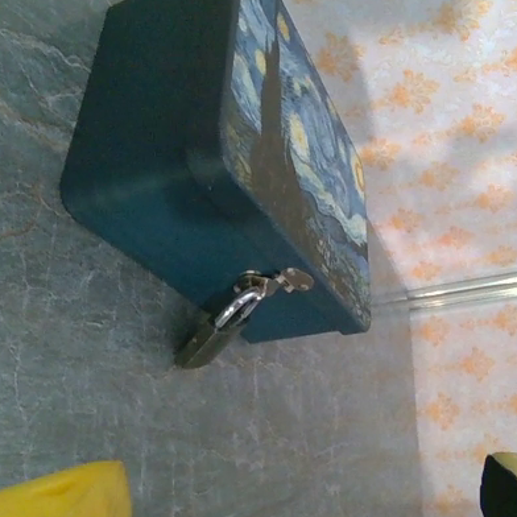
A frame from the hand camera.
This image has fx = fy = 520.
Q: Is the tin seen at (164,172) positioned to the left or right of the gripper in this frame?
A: left
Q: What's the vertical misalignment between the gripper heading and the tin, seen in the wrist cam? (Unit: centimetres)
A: up: 3.0 cm
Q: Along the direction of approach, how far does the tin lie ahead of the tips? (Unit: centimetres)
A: about 11.1 cm
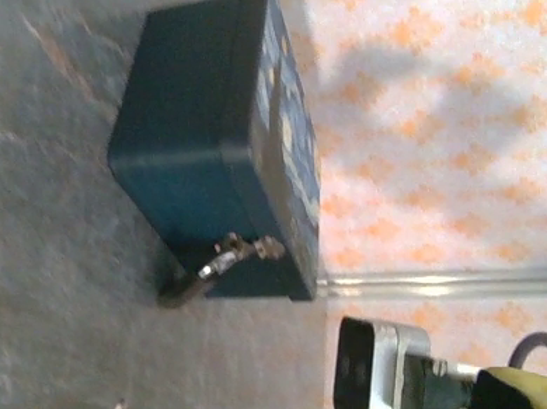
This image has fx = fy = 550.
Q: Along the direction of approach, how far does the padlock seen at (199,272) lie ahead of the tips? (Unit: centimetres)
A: about 18.7 cm
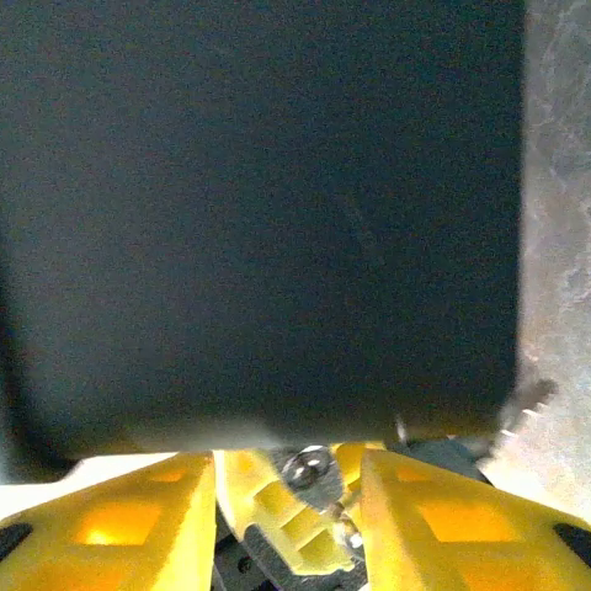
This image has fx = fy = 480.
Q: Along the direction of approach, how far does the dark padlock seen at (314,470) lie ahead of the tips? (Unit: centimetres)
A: about 1.5 cm
